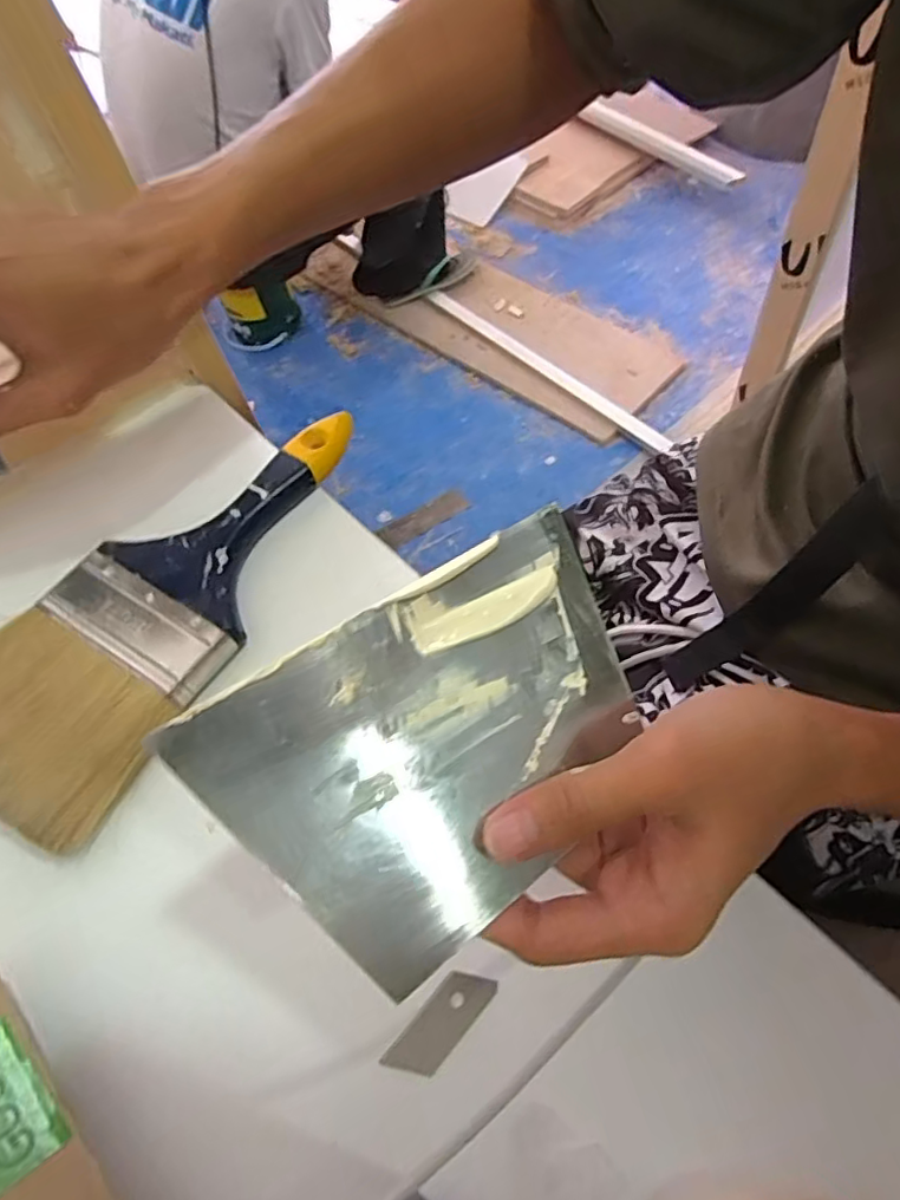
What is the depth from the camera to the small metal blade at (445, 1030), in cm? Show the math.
Edges: (478, 975), (402, 1071)
Real size across the view ≈ 4.6 cm
Size in pixels = √((478 − 402)² + (1071 − 975)²) = 122 px
Focal length ≈ 680 px
Depth = focal length × real size / size in pixels = 680 × 4.6 / 122 = 25.6 cm
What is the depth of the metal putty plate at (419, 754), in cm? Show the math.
Edges: (158, 757), (566, 523)
Real size across the view ≈ 14.6 cm
Size in pixels = √((566 − 158)² + (757 − 523)²) = 470 px
Depth = focal length × real size / size in pixels = 680 × 14.6 / 470 = 21.1 cm
